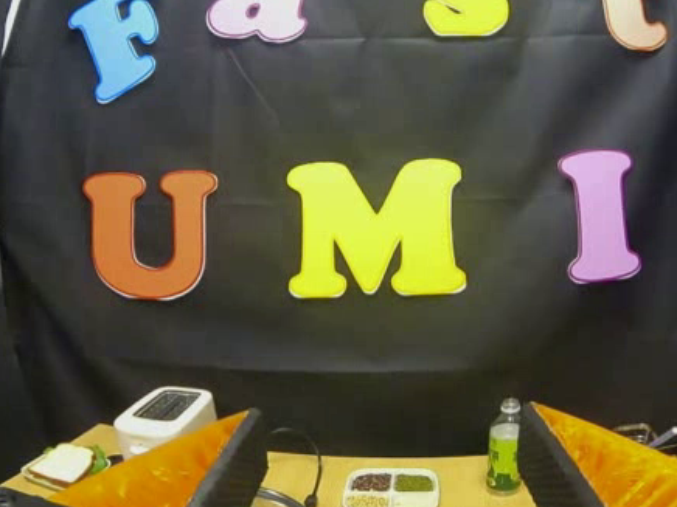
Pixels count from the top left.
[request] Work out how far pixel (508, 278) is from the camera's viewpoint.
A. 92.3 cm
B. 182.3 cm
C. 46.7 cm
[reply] A.
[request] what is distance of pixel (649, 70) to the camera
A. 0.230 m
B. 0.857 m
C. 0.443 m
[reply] B.
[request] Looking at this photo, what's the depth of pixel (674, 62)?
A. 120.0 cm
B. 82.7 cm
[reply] B.
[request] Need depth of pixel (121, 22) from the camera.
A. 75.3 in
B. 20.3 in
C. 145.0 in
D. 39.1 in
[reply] D.
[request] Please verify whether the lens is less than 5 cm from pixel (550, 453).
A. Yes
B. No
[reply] B.
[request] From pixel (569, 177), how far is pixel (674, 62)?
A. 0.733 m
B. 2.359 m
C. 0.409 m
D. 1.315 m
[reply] C.
